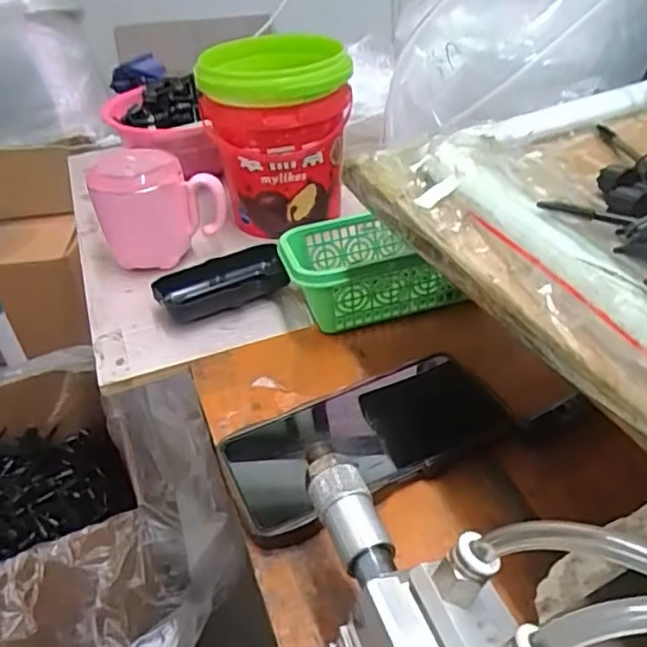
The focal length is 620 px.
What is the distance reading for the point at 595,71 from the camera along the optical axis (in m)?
0.47

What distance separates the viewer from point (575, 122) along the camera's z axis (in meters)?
0.38

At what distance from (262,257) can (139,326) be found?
0.385 ft

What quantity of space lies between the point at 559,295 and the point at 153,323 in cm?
34.2

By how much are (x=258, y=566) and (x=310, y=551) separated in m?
0.03

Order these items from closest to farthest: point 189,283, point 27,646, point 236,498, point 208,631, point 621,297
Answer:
point 621,297 < point 236,498 < point 189,283 < point 27,646 < point 208,631

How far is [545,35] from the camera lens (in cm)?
42.8

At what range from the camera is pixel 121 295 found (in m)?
0.53

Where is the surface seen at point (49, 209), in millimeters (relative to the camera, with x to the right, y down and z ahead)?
(-675, -282, 1523)

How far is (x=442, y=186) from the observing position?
0.33 metres

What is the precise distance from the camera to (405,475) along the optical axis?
1.119 ft

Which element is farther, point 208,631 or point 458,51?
point 208,631

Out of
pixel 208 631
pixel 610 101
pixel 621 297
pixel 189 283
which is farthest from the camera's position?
pixel 208 631

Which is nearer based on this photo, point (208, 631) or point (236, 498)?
point (236, 498)

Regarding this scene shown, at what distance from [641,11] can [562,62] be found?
0.09 meters

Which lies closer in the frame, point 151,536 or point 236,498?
point 236,498

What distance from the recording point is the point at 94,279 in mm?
554

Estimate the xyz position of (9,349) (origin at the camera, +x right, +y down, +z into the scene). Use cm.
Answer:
(-57.6, 4.8, 113.2)

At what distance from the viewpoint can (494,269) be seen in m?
0.27

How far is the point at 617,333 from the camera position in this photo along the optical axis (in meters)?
0.21

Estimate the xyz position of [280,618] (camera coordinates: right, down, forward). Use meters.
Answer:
(-0.020, 0.140, 0.292)

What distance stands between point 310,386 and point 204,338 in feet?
0.36

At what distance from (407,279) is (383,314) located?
0.04 m
